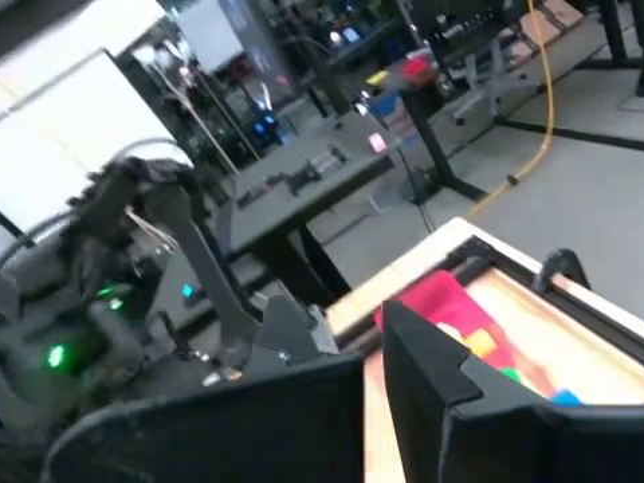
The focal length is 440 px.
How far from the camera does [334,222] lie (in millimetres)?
3228

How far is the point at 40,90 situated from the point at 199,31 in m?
1.038

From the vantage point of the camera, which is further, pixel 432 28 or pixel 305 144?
pixel 432 28

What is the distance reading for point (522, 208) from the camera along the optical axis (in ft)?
6.915

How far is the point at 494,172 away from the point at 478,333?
2.202 metres

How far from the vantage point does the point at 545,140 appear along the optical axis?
2488mm

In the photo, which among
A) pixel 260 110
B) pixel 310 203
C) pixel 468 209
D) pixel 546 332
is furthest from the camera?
pixel 260 110

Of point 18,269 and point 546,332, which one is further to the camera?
point 546,332

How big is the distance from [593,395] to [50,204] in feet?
10.775

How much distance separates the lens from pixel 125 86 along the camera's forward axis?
2831 mm

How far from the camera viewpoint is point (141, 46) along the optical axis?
3049 mm

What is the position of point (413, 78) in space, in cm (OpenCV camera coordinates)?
(45.4, -80.1, 211.4)

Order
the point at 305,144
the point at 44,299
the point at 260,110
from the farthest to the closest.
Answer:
the point at 260,110 > the point at 305,144 > the point at 44,299

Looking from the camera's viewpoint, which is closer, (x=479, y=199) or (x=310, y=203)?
(x=310, y=203)

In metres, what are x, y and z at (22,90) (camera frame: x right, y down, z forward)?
(-1.968, -0.993, 2.958)

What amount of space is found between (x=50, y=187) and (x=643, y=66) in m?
3.635

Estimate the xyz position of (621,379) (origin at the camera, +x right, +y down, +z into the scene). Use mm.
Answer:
(315, 145, 437)

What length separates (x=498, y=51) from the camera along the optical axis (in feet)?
9.381

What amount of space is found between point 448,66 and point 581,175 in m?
0.841

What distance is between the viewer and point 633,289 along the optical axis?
4.671ft

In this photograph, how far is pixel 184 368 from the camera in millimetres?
397

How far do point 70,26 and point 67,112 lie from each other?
2.029 ft

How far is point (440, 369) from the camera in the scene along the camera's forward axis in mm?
75
